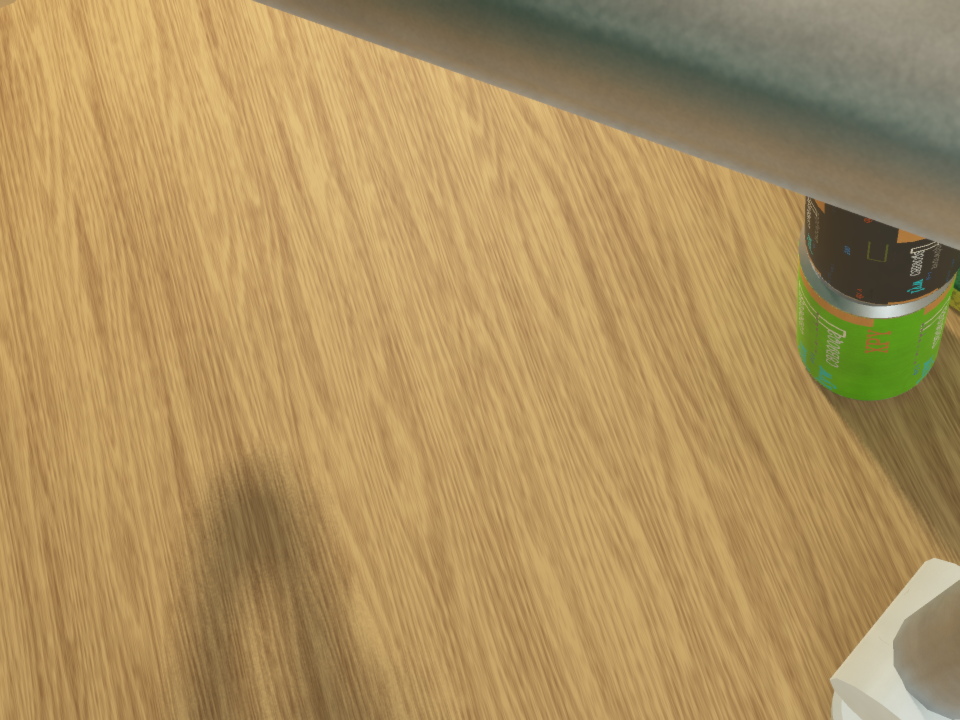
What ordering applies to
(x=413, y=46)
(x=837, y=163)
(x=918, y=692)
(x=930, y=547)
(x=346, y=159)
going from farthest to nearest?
(x=346, y=159) > (x=930, y=547) > (x=918, y=692) > (x=413, y=46) > (x=837, y=163)

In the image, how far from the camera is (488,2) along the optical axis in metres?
0.246

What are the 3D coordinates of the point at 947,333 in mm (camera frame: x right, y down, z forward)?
(250, -14, 755)

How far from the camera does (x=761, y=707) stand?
2.283 feet

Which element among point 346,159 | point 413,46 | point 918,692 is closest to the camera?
point 413,46

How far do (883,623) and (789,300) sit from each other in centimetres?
26.3

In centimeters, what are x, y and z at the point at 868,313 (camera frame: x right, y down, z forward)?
(18.0, -2.2, 65.4)

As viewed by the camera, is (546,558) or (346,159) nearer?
(546,558)

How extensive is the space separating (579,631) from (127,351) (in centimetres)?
32.5

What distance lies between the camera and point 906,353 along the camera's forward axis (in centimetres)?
69.3

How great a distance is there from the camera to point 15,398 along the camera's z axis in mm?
853

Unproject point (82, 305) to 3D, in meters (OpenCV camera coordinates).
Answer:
(-0.245, -0.034, 0.871)

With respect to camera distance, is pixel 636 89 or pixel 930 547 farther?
pixel 930 547

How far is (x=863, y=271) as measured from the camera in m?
0.623

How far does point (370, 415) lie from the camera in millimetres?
802

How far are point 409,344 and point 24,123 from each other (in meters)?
0.326

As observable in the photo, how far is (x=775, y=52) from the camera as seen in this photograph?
215mm

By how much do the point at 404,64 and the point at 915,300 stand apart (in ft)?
1.276

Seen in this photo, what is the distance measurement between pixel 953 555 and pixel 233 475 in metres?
0.391

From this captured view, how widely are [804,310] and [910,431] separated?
0.096m

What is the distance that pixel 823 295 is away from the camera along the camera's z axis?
0.662 meters

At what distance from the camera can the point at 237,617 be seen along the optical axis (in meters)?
0.768

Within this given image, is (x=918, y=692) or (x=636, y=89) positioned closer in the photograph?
(x=636, y=89)
